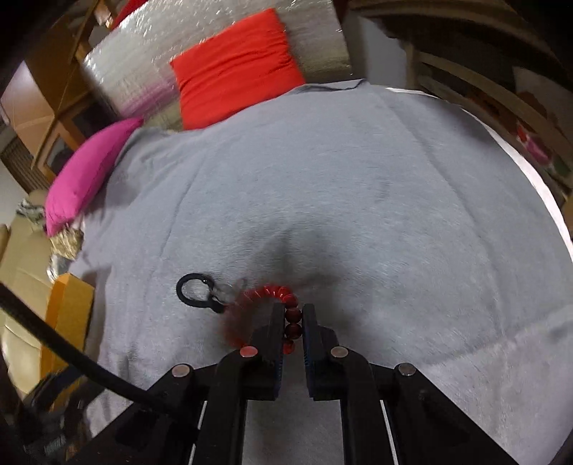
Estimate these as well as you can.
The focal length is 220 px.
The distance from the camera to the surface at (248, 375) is 6.8 cm.
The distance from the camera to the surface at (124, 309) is 21.9 cm.
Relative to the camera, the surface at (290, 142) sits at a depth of 27.9 cm.
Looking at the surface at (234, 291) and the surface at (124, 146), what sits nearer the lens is the surface at (234, 291).
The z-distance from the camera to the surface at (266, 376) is 6.7 cm.
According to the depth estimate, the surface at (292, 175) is 23.7 cm from the camera.
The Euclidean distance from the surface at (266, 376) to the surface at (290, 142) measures 28.9 cm.
